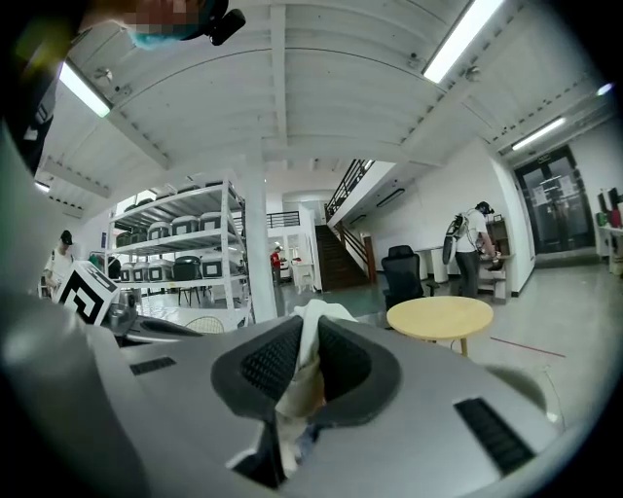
What's the distance to the point at [343, 294] from the camera position in m? Just the number. 3.06
For the point at [283, 219] and the point at [436, 195], whose distance to the camera is larger? point at [283, 219]
Which is nearer to us in this shot, the point at [437, 160] or the point at [274, 199]? point at [437, 160]
what depth is the point at [255, 125] at
Answer in m. Just the number. 1.52
